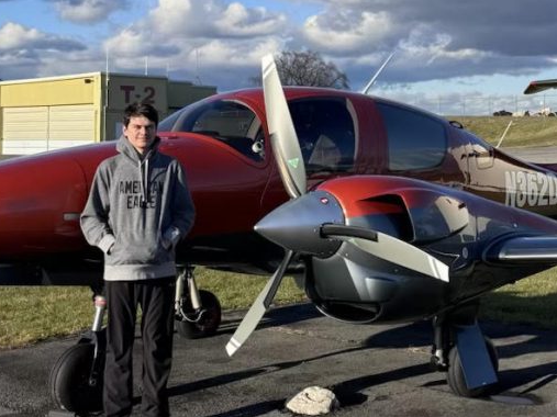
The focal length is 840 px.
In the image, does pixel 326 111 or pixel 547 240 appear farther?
pixel 326 111

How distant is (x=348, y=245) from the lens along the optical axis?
19.0 ft

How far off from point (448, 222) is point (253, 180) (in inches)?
73.1

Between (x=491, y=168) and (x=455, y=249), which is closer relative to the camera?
(x=455, y=249)

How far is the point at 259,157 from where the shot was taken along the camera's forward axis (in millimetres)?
7217

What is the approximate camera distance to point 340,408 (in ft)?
20.2

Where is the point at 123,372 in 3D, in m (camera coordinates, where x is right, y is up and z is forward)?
(-0.96, -1.02, 5.37)

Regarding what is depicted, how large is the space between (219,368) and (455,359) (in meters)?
2.14

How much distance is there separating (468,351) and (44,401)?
319 cm

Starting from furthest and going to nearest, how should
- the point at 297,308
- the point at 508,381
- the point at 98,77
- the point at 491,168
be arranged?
the point at 98,77
the point at 297,308
the point at 491,168
the point at 508,381

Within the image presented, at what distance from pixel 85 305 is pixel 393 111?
4.68 metres

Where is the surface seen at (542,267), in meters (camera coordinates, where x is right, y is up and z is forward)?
(1.95, -0.44, 6.15)

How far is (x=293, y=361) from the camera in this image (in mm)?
7605

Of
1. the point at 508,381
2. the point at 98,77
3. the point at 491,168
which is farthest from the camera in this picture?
the point at 98,77

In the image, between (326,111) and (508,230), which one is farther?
(326,111)

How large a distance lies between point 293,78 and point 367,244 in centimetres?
3602

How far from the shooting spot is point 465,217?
6.03 m

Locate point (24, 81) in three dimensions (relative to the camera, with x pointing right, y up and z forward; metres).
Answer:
(-15.83, 7.98, 53.36)

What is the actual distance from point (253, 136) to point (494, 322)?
12.2 ft

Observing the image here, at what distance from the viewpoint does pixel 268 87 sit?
21.1 ft

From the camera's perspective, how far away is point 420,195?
592cm

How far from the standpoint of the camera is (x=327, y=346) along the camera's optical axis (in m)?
8.18

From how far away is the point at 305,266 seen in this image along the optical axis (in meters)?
6.10
